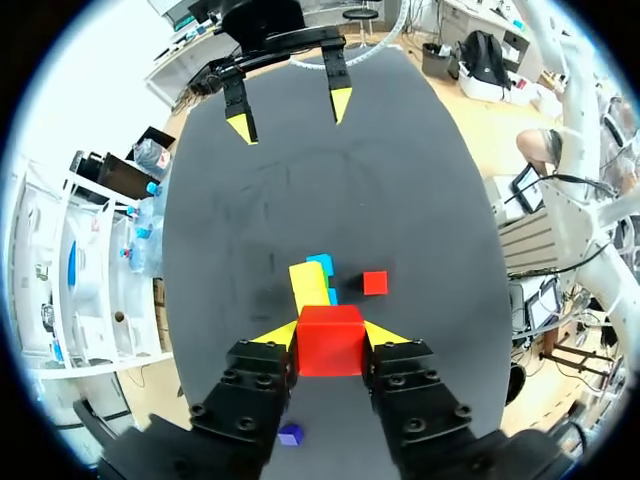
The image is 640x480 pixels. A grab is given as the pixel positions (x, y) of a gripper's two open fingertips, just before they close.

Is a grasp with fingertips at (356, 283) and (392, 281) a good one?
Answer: Yes

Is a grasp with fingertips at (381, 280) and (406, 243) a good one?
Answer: No

